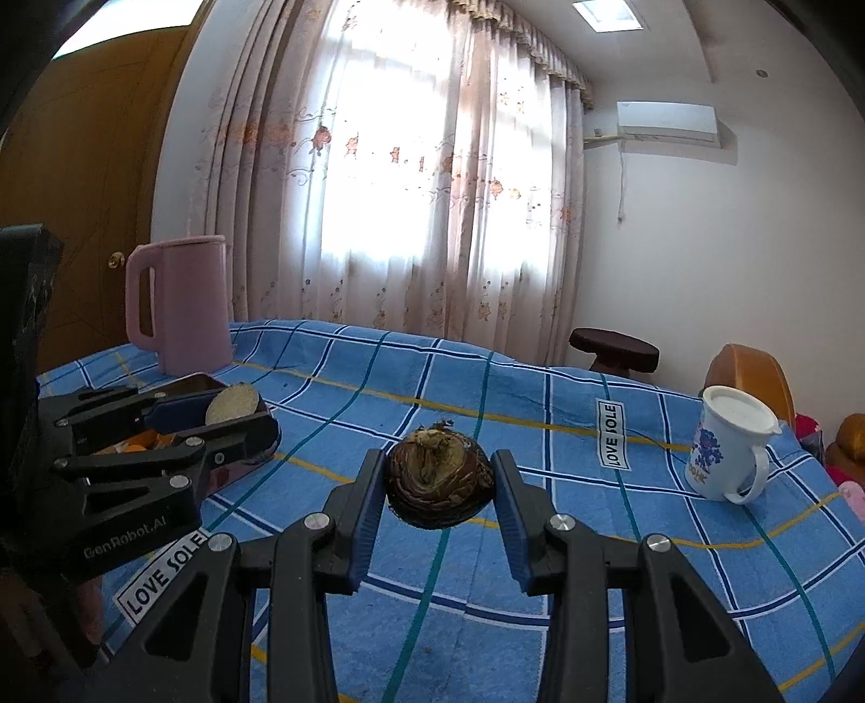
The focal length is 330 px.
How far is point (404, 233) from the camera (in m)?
1.327
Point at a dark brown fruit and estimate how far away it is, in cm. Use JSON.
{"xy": [439, 472], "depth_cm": 10.3}
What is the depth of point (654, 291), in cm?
193.9
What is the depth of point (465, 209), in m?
1.448
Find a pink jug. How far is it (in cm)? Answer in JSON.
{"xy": [190, 340], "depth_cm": 40.2}
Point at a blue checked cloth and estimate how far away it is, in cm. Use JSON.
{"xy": [439, 623], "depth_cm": 14.3}
